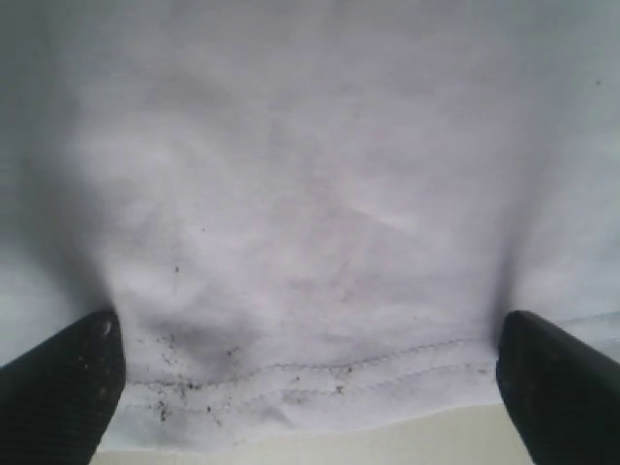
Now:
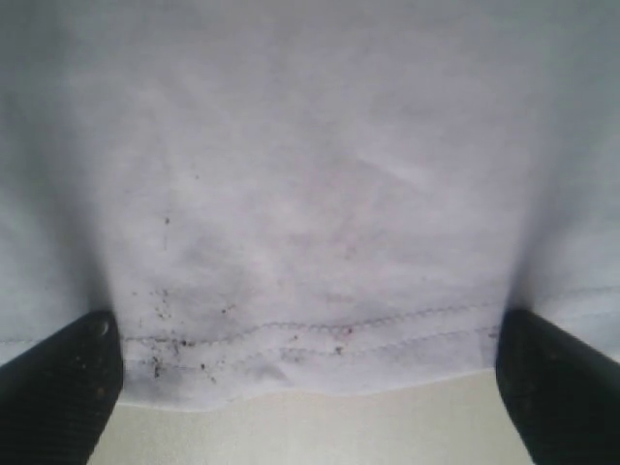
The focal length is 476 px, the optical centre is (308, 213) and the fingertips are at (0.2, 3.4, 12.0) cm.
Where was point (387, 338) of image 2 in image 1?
[384, 375]
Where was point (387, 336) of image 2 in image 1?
[383, 373]
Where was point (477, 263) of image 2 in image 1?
[462, 301]
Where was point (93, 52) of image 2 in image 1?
[105, 119]
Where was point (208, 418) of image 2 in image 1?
[214, 462]
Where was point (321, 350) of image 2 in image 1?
[323, 389]
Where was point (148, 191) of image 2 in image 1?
[158, 242]
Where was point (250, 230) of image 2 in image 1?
[253, 276]
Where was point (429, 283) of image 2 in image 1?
[420, 321]
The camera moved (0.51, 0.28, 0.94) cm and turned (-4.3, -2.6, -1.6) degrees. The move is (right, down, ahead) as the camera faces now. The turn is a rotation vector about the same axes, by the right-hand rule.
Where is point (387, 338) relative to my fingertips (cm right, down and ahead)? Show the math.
In image 1: (384, 375)
Lens distortion: small
Without the rotation = (384, 375) rotated by (4.3, 2.6, 1.6) degrees = (400, 339)
Shift in x = 400 - 387 = 13 px
Pixels from centre = 400 - 308 = 92 px
Depth = (focal length · move right - pixels from centre · move ahead) / shift = (476 · 0.51 - 92 · 0.94) / 13 = (242.76 - 86.48) / 13 = 156.28 / 13 = 12.0 cm
Right of the camera = (x - centre x) · depth / focal length = (387 - 308) · 12.0 / 476 = 2.0 cm
Down from the camera = (y - centre y) · depth / focal length = (338 - 213) · 12.0 / 476 = 3.2 cm
From the fingertips = (right, down, depth) - fingertips = (2.0, 3.2, 12.0) - (0.2, 3.4, 12.0) = (1.8, -0.2, 0.0) cm
Between the fingers? yes
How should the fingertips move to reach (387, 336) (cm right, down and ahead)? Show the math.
In image 1: (383, 373)
Lens distortion: small, but the shift is too small to rely on once the turn is undone
Depth by eye ≈ 12.1 cm
Right of the camera = (x - centre x) · depth / focal length = (387 - 308) · 12.1 / 476 = 2.0 cm
Down from the camera = (y - centre y) · depth / focal length = (336 - 213) · 12.1 / 476 = 3.1 cm
From the fingertips = (right, down, depth) - fingertips = (2.0, 3.1, 12.1) - (0.2, 3.4, 12.0) = (1.8, -0.3, 0.1) cm
Between the fingers? yes
